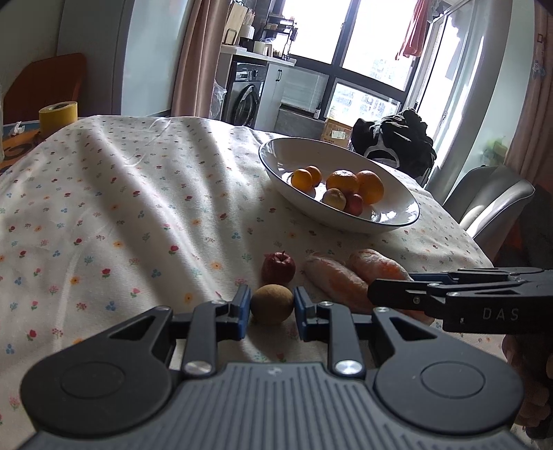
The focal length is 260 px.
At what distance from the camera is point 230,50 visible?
4.072 feet

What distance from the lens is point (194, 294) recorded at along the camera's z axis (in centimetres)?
15.4

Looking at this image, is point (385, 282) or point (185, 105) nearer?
point (385, 282)

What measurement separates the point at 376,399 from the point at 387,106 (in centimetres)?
290.9

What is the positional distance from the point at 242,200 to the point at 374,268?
0.141 metres

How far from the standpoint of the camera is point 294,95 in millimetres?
2578

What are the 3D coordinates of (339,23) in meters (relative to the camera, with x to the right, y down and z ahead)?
(0.698, -2.179, 1.974)

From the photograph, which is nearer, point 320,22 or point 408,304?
point 408,304

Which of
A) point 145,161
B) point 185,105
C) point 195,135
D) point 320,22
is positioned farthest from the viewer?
point 320,22

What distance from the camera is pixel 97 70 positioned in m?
0.644

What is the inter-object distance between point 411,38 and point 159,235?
221.8 centimetres

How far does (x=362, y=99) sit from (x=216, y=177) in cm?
271.5

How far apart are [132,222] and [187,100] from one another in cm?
107.9

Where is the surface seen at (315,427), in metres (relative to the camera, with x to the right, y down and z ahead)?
(0.008, 0.039, 0.040)

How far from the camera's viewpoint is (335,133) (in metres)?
2.286

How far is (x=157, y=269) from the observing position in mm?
165

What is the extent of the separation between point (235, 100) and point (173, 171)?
1.520 meters

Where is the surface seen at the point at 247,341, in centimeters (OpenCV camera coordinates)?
(-1.5, 6.4, 13.9)

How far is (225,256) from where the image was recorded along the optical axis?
0.193m

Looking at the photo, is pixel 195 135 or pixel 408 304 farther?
pixel 195 135

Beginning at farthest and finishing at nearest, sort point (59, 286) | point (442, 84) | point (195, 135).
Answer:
point (442, 84)
point (195, 135)
point (59, 286)

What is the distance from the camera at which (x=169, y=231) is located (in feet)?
0.598

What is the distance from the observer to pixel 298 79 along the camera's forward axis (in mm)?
2473
